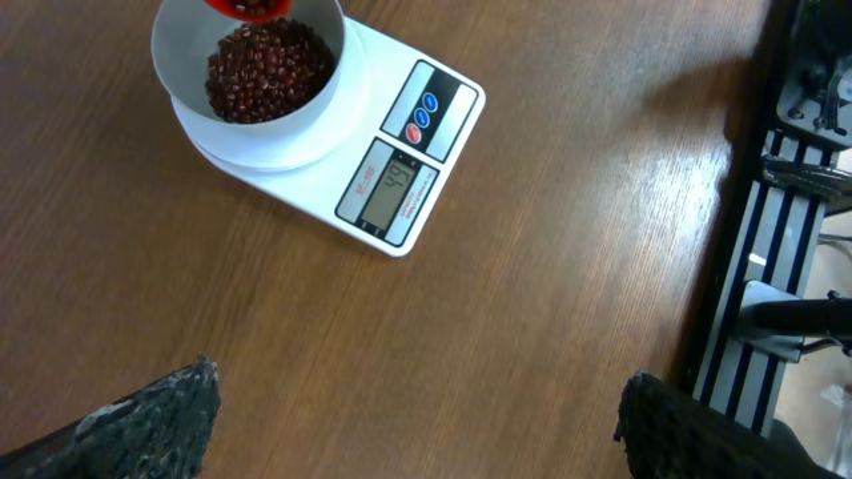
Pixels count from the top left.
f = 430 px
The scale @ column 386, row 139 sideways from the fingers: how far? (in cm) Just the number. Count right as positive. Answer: -3.0
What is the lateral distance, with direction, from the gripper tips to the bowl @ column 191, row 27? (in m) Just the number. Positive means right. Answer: -0.159
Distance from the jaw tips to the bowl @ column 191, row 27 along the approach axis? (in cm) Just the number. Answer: 25.2
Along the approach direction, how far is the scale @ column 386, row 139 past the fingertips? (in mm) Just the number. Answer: 257
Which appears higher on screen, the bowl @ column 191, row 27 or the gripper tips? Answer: the bowl @ column 191, row 27
